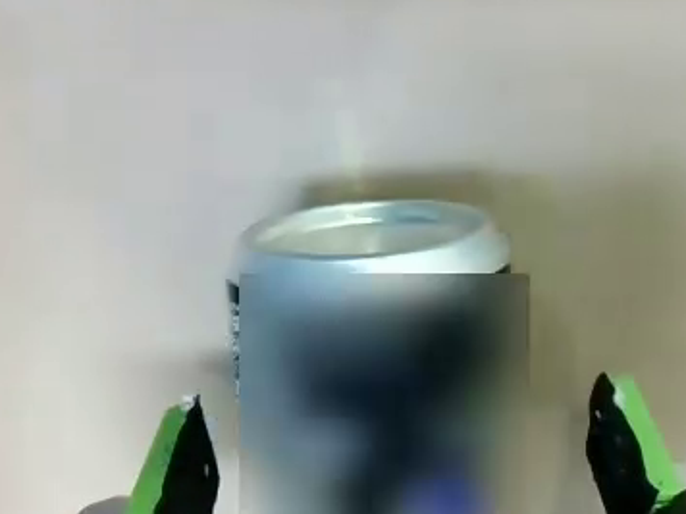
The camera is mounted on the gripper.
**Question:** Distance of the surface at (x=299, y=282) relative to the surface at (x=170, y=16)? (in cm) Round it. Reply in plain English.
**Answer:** About 8cm.

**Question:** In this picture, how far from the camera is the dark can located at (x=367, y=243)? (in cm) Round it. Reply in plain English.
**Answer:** It's about 11cm away.

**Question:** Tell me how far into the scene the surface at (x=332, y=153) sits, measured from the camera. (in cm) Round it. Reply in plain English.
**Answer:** Estimated at 15cm.

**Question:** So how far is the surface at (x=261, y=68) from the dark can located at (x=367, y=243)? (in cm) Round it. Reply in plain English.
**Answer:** Best guess: 6cm.

